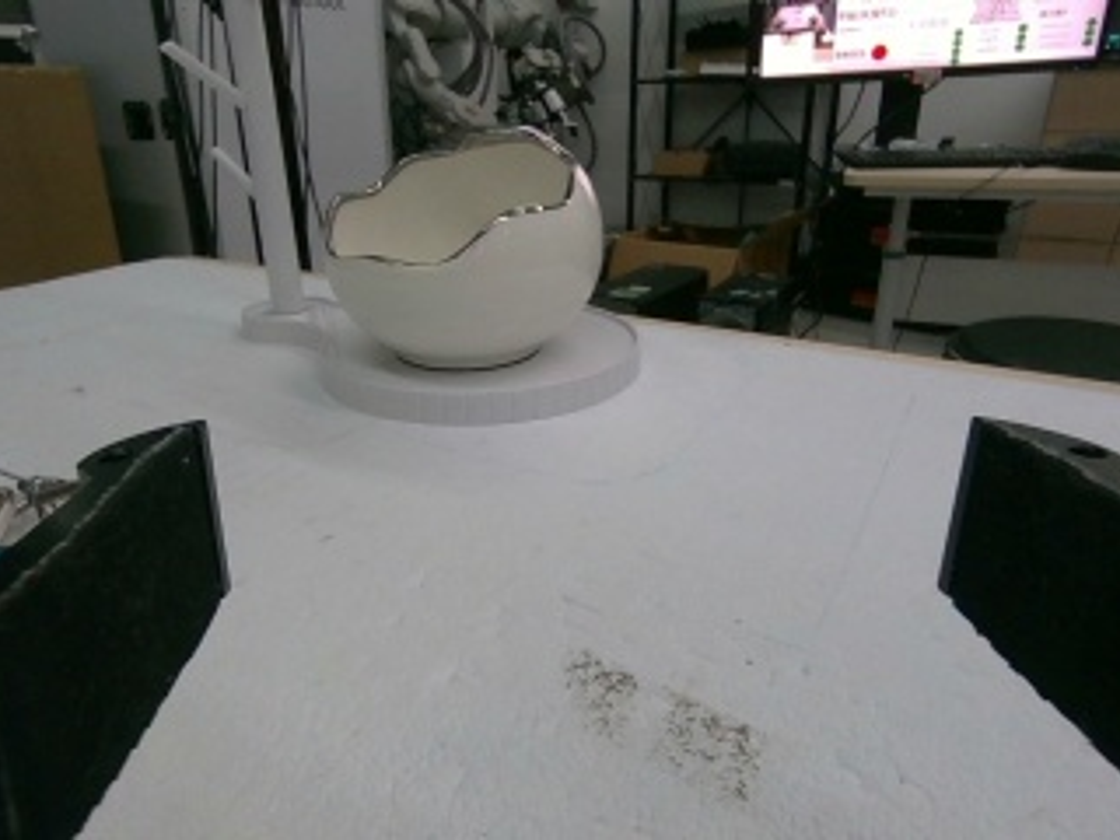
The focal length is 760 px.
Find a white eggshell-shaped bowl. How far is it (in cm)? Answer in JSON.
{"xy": [425, 285], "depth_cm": 31.6}
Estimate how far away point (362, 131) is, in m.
2.270
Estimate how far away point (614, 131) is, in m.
3.059
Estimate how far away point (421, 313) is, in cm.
32.7
